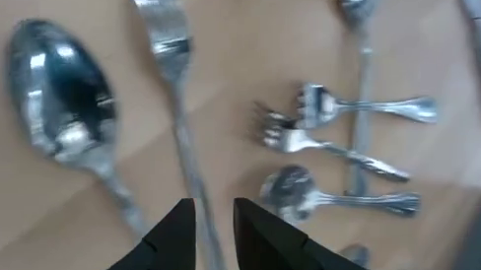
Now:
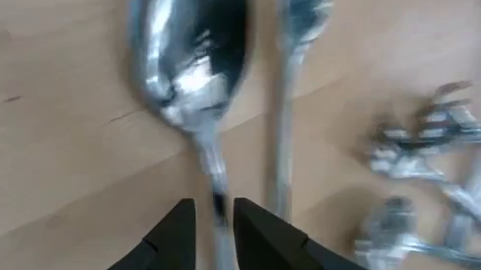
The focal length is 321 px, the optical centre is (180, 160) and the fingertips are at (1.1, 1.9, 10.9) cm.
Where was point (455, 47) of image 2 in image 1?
[315, 42]
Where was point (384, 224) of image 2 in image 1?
[286, 188]
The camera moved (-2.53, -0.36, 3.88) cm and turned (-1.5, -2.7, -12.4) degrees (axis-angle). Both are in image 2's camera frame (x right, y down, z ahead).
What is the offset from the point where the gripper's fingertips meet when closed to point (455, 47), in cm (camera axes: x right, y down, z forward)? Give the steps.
Same point in image 1: (315, 42)
Lens distortion: small
Corrected for the turn = (315, 42) rotated by (1.5, 2.7, 12.4) degrees = (358, 64)
Shift in x = 358 - 455 = -97 px
Pixels from centre = 358 - 180 = 178 px
Depth = (focal length × move right - pixels from centre × move ahead) / shift = (321 × (-2.53) - 178 × 3.88) / (-97) = (-812.13 - 690.64) / (-97) = -1502.77 / (-97) = 15.5 cm
Right of the camera ≈ 13.5 cm
Down from the camera ≈ -5.5 cm
Offset = (right, down, depth) - fingertips = (13.5, -5.5, 15.5) - (1.1, 1.9, 10.9) = (12.4, -7.4, 4.6) cm
Between the fingers? no
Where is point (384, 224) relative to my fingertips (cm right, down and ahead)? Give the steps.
Same point in image 1: (286, 188)
Lens distortion: small
Corrected for the turn = (286, 188) rotated by (1.5, 2.7, 12.4) degrees = (295, 204)
Shift in x = 295 - 384 = -89 px
Pixels from centre = 295 - 180 = 115 px
Depth = (focal length × move right - pixels from centre × move ahead) / shift = (321 × (-2.53) - 115 × 3.88) / (-89) = (-812.13 - 446.2) / (-89) = -1258.33 / (-89) = 14.1 cm
Right of the camera = (x - centre x) × depth / focal length = (384 - 180) × 14.1 / 321 = 9.0 cm
Down from the camera = (y - centre y) × depth / focal length = (224 - 160) × 14.1 / 321 = 2.8 cm
Offset = (right, down, depth) - fingertips = (9.0, 2.8, 14.1) - (1.1, 1.9, 10.9) = (7.9, 0.9, 3.2) cm
Between the fingers? no
